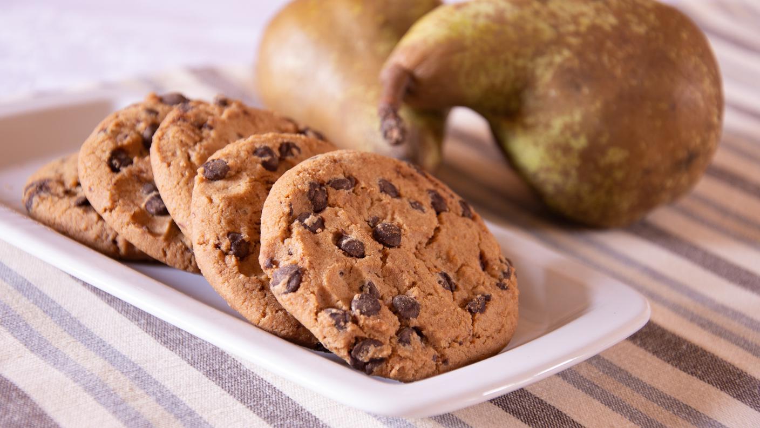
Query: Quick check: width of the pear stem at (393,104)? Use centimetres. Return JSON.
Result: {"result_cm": 0.6}
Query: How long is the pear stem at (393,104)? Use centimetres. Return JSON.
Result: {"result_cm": 2.3}
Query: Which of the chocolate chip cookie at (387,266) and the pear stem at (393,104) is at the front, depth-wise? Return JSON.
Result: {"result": "chocolate chip cookie"}
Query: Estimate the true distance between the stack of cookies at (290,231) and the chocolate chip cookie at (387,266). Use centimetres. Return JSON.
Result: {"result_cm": 2.4}
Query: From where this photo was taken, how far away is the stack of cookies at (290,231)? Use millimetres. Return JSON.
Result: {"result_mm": 243}
